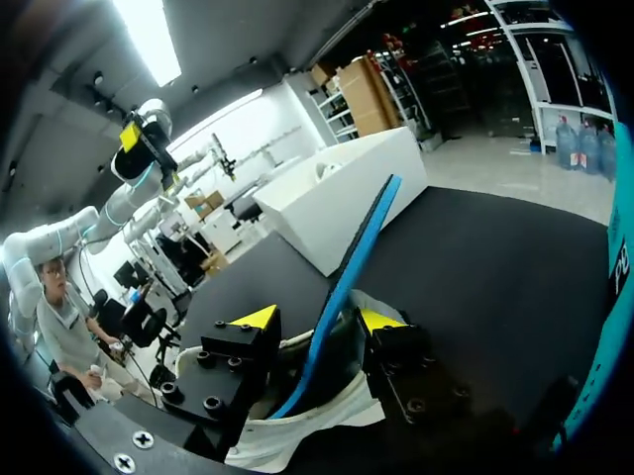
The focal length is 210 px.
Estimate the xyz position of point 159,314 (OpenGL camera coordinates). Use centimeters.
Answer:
(-169.1, -86.2, -164.3)

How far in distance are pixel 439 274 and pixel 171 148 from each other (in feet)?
16.553

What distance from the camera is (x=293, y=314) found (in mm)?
317

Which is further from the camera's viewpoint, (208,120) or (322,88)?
(322,88)

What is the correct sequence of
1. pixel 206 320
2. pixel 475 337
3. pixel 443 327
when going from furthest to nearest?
pixel 206 320, pixel 443 327, pixel 475 337

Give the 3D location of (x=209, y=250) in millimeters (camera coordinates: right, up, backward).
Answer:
(-2319, -369, -4037)

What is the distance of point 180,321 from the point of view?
150.0cm

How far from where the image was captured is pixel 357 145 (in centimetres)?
52.5

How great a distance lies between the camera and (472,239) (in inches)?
9.48

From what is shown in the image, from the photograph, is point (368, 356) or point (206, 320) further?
point (206, 320)

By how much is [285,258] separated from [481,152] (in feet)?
8.924

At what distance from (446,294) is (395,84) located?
3.324m

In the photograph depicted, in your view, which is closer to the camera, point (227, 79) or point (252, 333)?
point (252, 333)

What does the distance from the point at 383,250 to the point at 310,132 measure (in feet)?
16.086

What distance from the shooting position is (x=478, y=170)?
5.388 ft

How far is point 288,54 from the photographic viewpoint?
3532 mm

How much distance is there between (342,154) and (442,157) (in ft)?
8.060

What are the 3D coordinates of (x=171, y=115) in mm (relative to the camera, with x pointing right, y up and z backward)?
(-3236, 2613, -3232)

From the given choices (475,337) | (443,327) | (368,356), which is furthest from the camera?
(443,327)

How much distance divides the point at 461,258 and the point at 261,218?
1.461m

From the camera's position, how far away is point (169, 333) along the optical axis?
174.3 centimetres

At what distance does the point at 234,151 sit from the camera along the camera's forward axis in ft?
13.464

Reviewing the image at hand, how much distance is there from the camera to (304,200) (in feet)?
0.988
